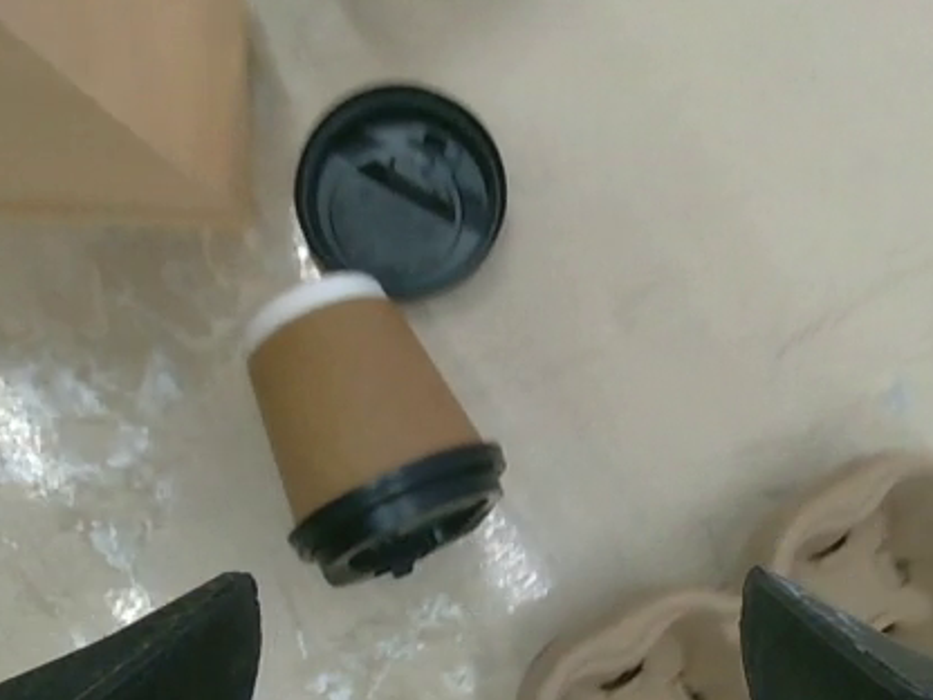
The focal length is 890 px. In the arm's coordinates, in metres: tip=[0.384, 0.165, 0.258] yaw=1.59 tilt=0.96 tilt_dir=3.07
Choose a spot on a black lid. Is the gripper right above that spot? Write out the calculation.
Black lid: pixel (402, 189)
Going straight down, the gripper lands at: (434, 566)
Gap right in the picture ≈ -0.016 m
Gap up in the picture ≈ 0.168 m
Picture right, in the arm's axes = (cos(yaw), sin(yaw)) = (cos(1.59), sin(1.59)) = (-0.019, 1.000)
Picture up, in the arm's axes = (-sin(yaw), cos(yaw)) = (-1.000, -0.019)
Move = gap right × picture right + gap up × picture up = -0.016 × (-0.019, 1.000) + 0.168 × (-1.000, -0.019) = (-0.168, -0.019) m
Target = tip + move = (0.384, 0.165) + (-0.168, -0.019) = (0.216, 0.146) m
Distance to move = √((-0.168)² + (-0.019)²) = 0.169 m
Lined up (within 0.02 m)? 0.169 ≥ 0.02, so no
